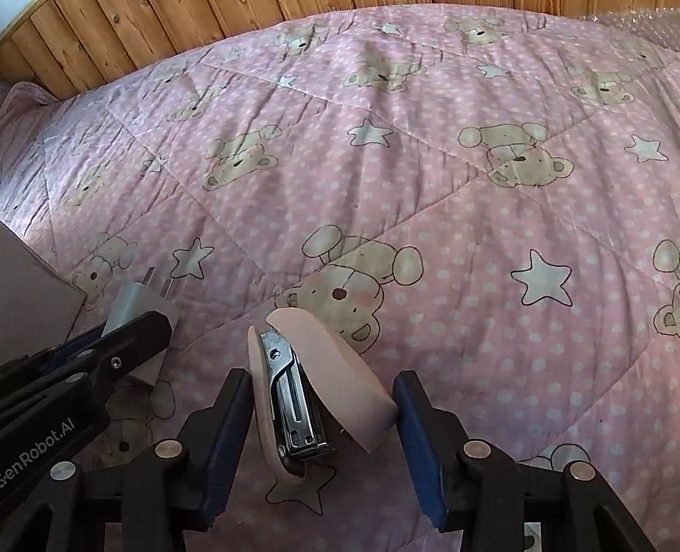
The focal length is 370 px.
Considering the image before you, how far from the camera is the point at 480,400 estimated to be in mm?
124

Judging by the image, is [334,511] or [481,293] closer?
[334,511]

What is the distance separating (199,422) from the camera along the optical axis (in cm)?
8.6

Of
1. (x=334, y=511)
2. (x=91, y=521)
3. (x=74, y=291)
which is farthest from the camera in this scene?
(x=74, y=291)

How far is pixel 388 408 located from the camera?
4.12 inches

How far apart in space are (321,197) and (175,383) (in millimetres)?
120

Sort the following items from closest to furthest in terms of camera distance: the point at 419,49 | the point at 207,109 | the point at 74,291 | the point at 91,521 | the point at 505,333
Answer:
the point at 91,521
the point at 505,333
the point at 74,291
the point at 419,49
the point at 207,109

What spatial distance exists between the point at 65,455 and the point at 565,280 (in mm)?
194

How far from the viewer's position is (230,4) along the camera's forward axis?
14.19 inches

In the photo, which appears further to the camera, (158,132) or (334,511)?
(158,132)

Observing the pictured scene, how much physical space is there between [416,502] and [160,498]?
8.8 cm

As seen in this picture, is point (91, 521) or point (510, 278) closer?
point (91, 521)

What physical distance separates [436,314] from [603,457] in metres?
0.091

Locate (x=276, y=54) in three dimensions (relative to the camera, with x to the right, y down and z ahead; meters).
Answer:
(-0.062, -0.226, 0.324)

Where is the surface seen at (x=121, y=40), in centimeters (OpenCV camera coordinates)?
(-33.4, -37.1, 41.3)

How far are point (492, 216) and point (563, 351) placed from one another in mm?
72

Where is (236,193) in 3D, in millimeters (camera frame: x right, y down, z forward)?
(-62, -50, 214)

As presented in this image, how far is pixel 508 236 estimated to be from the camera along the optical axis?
157mm

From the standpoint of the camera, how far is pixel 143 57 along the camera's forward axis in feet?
1.451

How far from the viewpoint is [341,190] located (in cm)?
19.4

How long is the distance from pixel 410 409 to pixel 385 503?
0.044 m

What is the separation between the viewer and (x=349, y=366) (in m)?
0.111

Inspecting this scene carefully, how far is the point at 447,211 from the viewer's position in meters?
0.172
